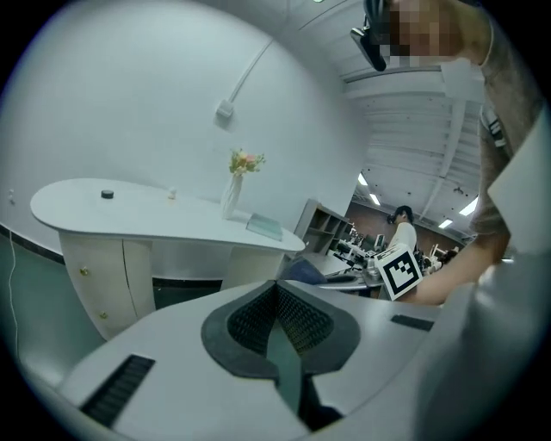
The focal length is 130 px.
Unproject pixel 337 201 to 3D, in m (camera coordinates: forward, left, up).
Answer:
(1.648, -0.847, 0.250)

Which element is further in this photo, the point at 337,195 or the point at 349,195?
the point at 349,195

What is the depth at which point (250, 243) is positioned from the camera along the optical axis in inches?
17.44

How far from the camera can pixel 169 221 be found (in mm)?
336

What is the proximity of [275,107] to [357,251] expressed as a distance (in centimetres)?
387.9

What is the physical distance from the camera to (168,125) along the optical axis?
0.507 meters

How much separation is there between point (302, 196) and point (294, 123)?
660mm

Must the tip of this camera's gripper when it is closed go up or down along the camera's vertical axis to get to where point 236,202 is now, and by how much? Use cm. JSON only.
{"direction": "up", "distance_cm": 12.9}

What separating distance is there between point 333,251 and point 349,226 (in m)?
2.381

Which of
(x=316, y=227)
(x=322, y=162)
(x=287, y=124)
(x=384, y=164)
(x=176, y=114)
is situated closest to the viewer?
(x=176, y=114)

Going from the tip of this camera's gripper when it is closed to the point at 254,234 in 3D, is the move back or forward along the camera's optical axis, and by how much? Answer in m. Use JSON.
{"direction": "forward", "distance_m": 0.425}

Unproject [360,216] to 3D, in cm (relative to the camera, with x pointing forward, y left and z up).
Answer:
(510.1, -375.8, 13.3)

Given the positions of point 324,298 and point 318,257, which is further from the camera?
point 318,257

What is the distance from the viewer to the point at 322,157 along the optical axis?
4.006ft

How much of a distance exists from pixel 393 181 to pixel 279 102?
4.091 m

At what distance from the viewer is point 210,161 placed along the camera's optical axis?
0.715 metres

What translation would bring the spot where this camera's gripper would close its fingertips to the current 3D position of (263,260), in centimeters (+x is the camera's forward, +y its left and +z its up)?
(47.5, 5.4, -13.5)

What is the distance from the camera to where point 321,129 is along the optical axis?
109.4 cm

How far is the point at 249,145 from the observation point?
80.6 cm

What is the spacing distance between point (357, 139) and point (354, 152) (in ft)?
0.736

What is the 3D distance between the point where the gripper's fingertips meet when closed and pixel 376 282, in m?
0.180

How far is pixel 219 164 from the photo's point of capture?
74.8cm

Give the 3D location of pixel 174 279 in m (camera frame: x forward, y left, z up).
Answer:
(0.813, 0.766, -0.461)

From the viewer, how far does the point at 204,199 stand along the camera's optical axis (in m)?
0.774

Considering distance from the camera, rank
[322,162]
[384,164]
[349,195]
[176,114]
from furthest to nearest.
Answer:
[384,164], [349,195], [322,162], [176,114]

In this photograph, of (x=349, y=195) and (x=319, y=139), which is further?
(x=349, y=195)

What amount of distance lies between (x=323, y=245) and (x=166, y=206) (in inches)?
68.16
